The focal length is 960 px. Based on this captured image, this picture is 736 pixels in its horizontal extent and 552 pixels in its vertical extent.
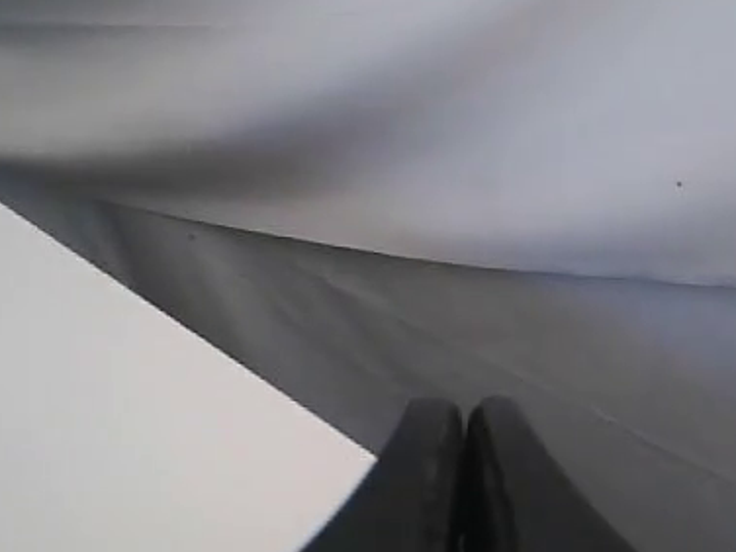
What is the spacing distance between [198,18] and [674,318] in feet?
1.338

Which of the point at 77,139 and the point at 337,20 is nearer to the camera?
the point at 337,20

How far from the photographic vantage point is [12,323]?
0.544 m

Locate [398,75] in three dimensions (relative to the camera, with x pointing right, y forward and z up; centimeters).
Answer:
(2.1, 67.0, 14.0)

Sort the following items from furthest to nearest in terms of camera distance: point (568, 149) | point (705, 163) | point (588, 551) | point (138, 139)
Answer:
point (138, 139)
point (568, 149)
point (705, 163)
point (588, 551)

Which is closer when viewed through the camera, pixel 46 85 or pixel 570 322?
pixel 570 322

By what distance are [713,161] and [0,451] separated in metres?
0.425

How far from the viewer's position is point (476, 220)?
2.360 feet

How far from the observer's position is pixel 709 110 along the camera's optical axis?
563mm

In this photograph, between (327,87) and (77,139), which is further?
(77,139)

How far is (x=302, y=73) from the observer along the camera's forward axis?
70.0 cm

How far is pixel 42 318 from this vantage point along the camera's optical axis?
547mm

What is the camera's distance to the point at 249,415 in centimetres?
50.2

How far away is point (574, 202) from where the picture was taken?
652mm

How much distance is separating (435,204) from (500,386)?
0.170 metres

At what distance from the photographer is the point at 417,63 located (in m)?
0.656

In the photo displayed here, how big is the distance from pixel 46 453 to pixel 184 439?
0.212ft

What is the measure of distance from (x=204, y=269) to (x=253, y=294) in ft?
0.177

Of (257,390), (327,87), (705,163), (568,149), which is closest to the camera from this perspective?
(257,390)

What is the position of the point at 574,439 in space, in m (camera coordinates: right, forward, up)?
(0.167, 0.776, -0.133)

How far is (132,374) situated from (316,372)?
0.382 meters

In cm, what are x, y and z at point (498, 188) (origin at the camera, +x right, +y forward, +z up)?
(9.4, 69.1, 6.3)

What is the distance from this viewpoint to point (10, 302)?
55.5cm
